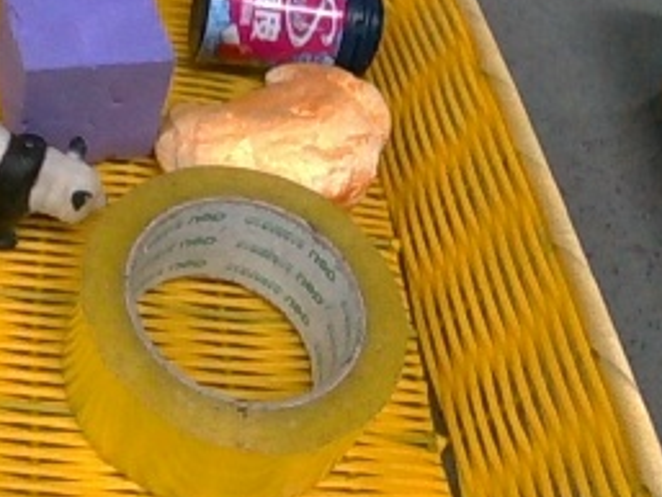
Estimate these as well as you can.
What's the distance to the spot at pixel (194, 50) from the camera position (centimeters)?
45.3 centimeters.

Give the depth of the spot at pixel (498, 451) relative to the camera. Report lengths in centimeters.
37.7 centimeters.

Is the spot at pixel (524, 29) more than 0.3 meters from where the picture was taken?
Yes.

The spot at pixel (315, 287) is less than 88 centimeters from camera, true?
Yes.

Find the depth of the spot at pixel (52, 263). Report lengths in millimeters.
380 millimeters.

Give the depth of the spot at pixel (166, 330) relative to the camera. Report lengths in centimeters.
38.1 centimeters.

